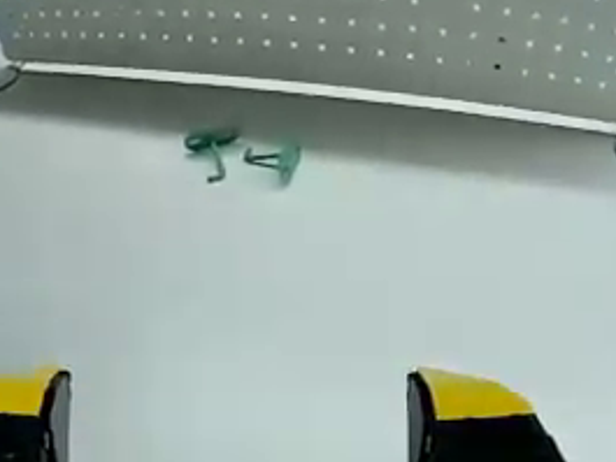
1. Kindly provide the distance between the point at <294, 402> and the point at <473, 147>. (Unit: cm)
Approximately 25.4 cm
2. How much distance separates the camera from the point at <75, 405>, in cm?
Approximately 23.9 cm
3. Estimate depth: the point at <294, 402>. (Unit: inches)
Approximately 9.8 in
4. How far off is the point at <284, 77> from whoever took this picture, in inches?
Approximately 17.3 in
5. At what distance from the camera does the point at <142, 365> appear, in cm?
Approximately 26.0 cm
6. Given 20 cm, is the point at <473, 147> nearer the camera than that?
No
